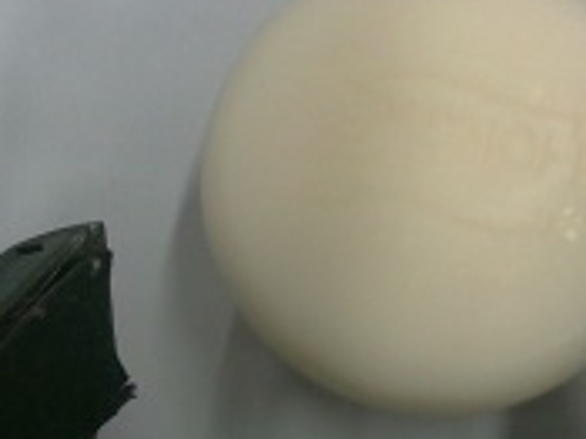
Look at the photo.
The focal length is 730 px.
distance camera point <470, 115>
Around 9.7cm.
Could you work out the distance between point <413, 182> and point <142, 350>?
Around 6.4cm.
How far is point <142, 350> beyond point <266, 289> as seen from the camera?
Around 3.8cm.
